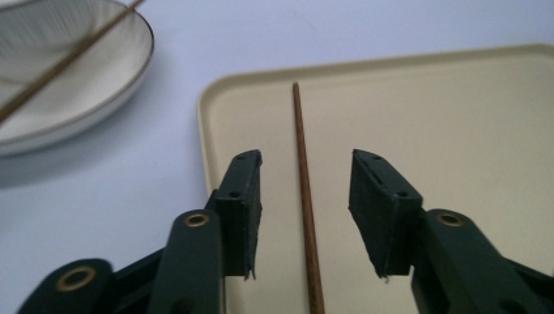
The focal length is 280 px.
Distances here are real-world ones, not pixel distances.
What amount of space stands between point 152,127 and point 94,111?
0.129 ft

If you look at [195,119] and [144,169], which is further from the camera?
[195,119]

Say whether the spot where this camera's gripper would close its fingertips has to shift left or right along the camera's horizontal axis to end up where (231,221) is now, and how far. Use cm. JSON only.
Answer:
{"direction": "left", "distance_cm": 2.1}

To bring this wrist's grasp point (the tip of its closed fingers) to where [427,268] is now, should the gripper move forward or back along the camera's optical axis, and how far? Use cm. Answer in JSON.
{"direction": "back", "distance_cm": 4.8}

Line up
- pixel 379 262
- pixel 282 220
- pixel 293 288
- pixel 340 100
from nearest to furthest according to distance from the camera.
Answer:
1. pixel 379 262
2. pixel 293 288
3. pixel 282 220
4. pixel 340 100

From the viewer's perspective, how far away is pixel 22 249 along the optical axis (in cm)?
14.9

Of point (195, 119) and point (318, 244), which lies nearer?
point (318, 244)

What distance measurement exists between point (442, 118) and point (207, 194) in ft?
0.640

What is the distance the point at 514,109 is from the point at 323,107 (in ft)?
0.555

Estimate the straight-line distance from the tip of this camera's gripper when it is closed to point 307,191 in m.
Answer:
0.068

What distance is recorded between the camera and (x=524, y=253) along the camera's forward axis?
0.547ft

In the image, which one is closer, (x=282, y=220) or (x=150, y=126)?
(x=282, y=220)

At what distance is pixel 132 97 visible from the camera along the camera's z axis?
223mm

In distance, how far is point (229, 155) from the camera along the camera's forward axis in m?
0.193

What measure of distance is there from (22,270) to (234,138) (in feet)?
0.444

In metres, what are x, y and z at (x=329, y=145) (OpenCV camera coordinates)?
(0.038, -0.008, 0.204)

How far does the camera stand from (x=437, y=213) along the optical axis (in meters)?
0.069

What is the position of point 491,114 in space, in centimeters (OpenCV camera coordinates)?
(18.2, -3.6, 23.8)

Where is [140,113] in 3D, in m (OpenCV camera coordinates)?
(-0.103, -0.033, 0.213)

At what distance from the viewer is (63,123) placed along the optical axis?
6.40 inches

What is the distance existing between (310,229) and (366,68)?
0.534ft

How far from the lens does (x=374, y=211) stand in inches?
3.18

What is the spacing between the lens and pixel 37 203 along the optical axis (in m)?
0.165

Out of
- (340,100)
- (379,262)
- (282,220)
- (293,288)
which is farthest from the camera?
(340,100)

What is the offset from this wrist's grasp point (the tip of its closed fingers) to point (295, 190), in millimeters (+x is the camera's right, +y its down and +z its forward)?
(2, 14, 67)

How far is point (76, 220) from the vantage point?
0.527 ft

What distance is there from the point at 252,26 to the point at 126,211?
22.3 centimetres
